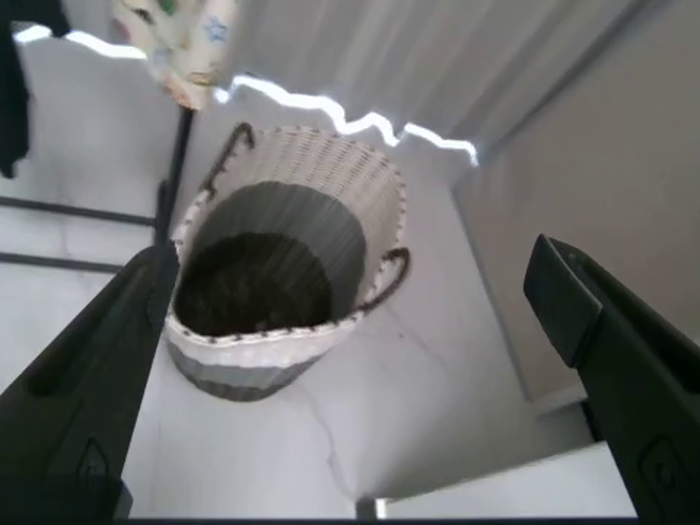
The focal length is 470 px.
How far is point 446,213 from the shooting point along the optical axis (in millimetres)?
1617

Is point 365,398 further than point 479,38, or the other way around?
point 479,38

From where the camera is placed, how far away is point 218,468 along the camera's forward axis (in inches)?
35.81

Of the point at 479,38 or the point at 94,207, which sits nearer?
the point at 94,207

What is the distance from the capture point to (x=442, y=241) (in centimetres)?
153.6

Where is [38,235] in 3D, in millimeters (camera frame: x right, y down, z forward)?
(-684, -60, 985)

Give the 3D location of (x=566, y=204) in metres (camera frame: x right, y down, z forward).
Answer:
(0.603, -0.161, 1.347)

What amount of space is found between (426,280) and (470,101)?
753 mm

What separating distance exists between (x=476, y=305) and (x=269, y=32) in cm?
103.8

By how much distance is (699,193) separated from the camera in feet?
3.526

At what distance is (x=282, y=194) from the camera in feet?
3.135

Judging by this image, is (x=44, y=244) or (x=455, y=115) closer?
(x=44, y=244)

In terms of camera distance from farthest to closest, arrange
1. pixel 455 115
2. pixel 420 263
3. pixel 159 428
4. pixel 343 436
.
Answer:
pixel 455 115 → pixel 420 263 → pixel 343 436 → pixel 159 428

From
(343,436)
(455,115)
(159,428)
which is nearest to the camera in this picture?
(159,428)

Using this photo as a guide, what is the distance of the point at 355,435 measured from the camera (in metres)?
1.075

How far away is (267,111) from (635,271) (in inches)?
45.18

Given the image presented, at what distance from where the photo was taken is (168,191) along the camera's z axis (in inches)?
40.16

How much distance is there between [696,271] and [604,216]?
0.840ft

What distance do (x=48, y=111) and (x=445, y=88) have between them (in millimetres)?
1251

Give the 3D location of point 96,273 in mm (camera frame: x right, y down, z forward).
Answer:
(-557, 24, 1000)

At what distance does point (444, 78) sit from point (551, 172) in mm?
516

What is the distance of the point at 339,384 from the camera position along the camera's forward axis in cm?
111.7

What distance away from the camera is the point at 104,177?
44.72 inches
